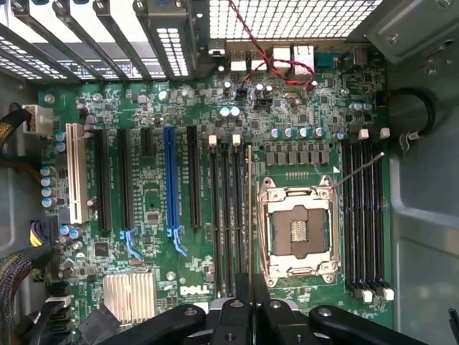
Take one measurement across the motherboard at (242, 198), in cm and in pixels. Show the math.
True size ≈ 32.2 cm
Edges: (45, 208), (389, 191)
Apparent size = √((389 − 45)² + (208 − 191)²) = 344 px
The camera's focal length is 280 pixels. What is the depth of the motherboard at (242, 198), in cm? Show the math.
Depth = focal length × true size / apparent size = 280 × 32.2 / 344 = 26.2 cm
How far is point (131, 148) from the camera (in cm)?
25.8
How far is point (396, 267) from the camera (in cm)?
26.8
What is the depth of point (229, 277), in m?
0.262
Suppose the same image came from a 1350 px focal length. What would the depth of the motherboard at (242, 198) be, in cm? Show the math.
Depth = focal length × true size / apparent size = 1350 × 32.2 / 344 = 126.4 cm
